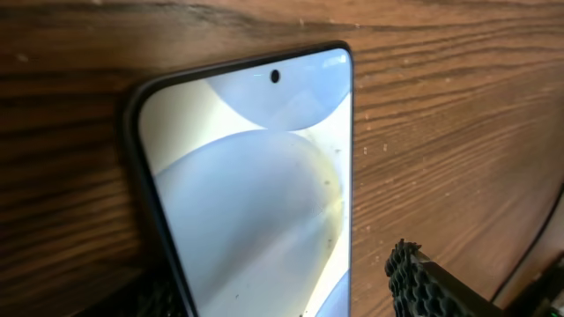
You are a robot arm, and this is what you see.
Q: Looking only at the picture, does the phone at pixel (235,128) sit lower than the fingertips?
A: No.
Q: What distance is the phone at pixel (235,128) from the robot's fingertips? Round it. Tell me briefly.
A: 5cm from the fingertips.
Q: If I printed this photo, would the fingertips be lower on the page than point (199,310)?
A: No.
